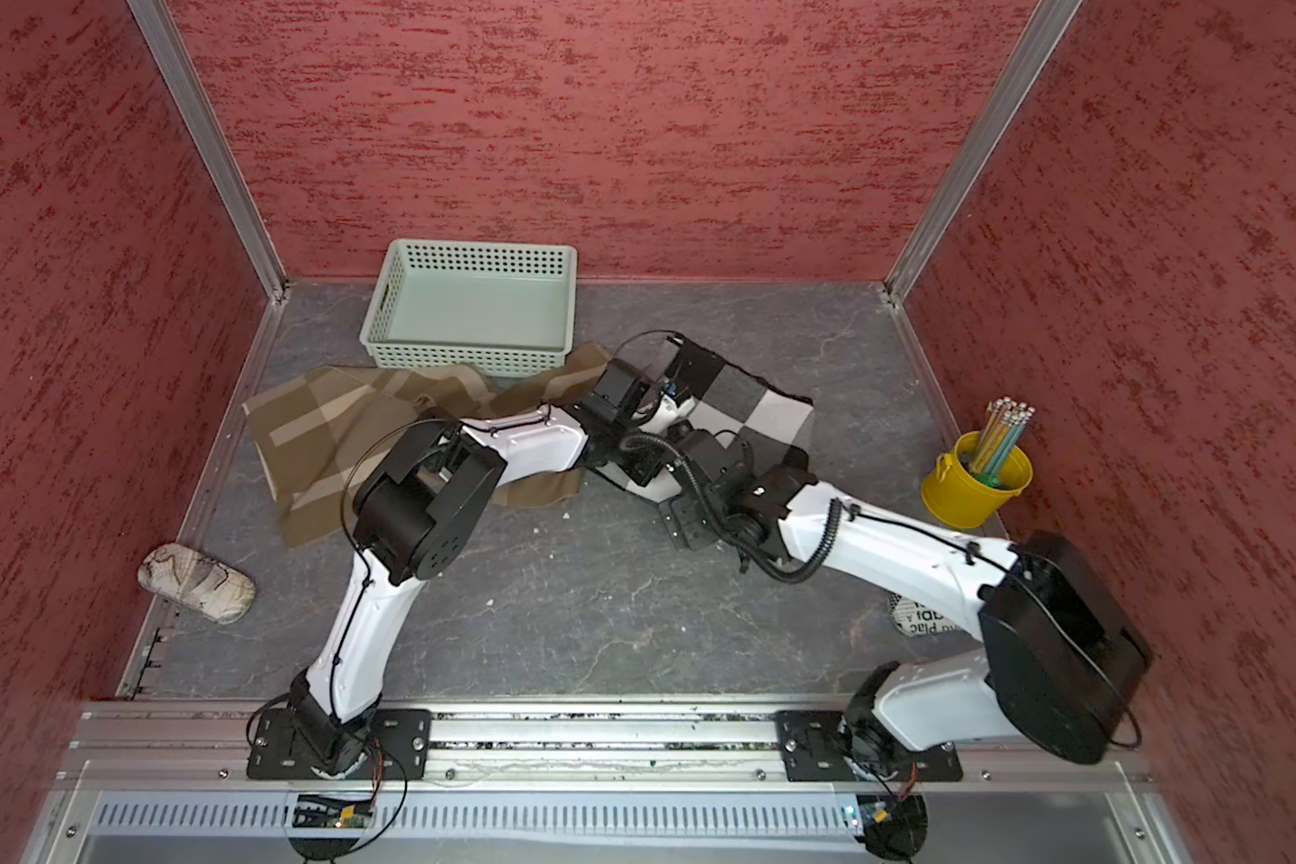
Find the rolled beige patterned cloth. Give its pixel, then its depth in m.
(220, 590), 0.838 m
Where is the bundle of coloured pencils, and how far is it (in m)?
(1005, 419), 0.847 m
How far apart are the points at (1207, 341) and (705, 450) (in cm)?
53.2
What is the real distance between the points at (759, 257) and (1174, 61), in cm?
61.1
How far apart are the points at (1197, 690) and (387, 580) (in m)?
0.846
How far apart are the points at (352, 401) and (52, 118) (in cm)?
53.0
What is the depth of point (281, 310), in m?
1.229
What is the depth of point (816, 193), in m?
1.108
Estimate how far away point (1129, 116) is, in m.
0.772
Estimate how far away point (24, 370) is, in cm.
68.4
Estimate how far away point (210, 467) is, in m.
1.044
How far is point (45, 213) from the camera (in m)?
0.711
